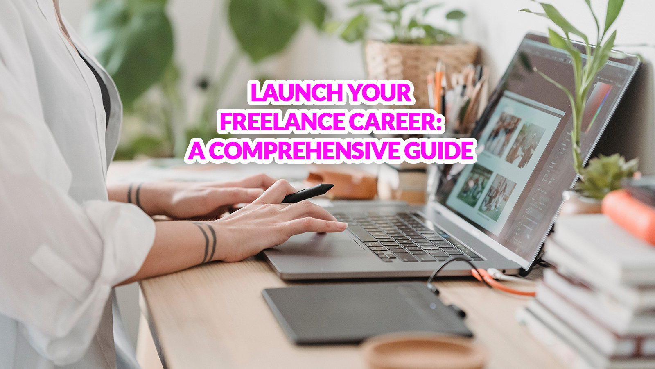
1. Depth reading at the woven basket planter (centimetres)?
About 114.6 cm from the camera.
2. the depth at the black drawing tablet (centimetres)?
Roughly 69.8 cm.
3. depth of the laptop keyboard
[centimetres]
Approximately 88.8 cm.
